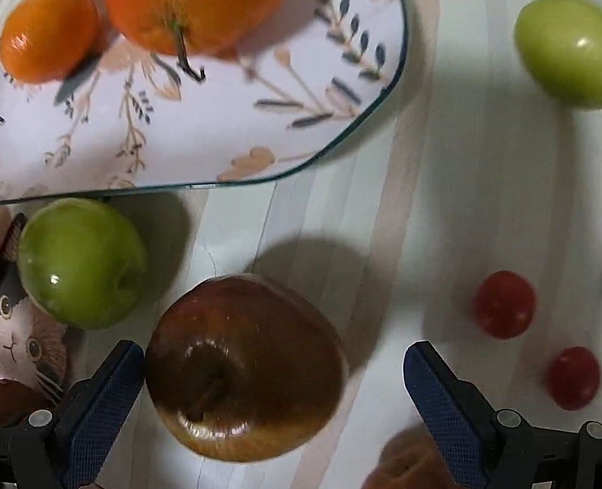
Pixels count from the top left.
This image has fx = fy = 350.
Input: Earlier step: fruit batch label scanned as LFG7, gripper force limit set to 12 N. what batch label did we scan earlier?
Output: The scanned batch label was LFG7.
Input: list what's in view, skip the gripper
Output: Orange fruits, floral plate, green fruits, red-brown apple, small red fruits, cat picture
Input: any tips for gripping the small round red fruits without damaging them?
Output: Close slowly with light force
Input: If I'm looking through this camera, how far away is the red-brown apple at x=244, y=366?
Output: 8.9 cm
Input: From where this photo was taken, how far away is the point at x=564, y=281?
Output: 12.8 cm
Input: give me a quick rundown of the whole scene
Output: A wrist camera looks down at a striped pale surface with assorted fruit on it, and a floral plate holding orange fruits sits at the top. The open gripper fingers are at the bottom, with a red-brown apple near the left one. Green fruits and small red ones are spread around, and part of a cat picture shows at the left edge.
